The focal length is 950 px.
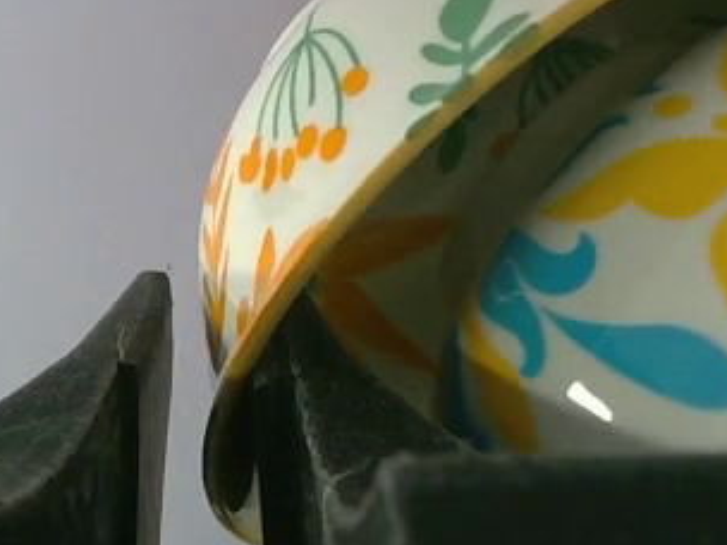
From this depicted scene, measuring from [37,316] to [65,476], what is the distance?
1.940 feet

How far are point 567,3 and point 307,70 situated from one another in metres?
0.039

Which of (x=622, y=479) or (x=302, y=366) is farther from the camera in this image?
(x=302, y=366)

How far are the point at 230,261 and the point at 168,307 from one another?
0.020m

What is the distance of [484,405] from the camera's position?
0.104 metres

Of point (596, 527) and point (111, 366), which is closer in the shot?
point (596, 527)

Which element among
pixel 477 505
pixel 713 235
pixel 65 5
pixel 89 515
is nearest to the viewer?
pixel 477 505

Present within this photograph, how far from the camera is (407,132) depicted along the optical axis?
10.2cm

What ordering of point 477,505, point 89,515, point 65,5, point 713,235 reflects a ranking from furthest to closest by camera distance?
1. point 65,5
2. point 713,235
3. point 89,515
4. point 477,505

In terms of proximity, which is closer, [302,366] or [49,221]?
[302,366]

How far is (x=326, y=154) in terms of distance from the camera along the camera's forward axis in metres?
0.111

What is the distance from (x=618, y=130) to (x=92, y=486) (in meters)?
0.068

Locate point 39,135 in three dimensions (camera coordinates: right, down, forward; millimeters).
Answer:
(-216, -91, 604)

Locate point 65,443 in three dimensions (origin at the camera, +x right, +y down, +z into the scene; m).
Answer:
(-0.026, 0.015, 0.081)

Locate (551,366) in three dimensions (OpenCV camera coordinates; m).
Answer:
(0.018, 0.009, 0.098)

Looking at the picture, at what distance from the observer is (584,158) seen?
10.9cm

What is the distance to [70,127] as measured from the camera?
60.4 centimetres

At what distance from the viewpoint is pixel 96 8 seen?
590mm

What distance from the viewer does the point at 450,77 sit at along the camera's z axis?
10.2 centimetres

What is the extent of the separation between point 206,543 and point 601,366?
1.984 ft

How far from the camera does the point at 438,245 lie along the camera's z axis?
0.137m

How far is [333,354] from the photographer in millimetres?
108

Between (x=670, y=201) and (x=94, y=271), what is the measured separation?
566mm
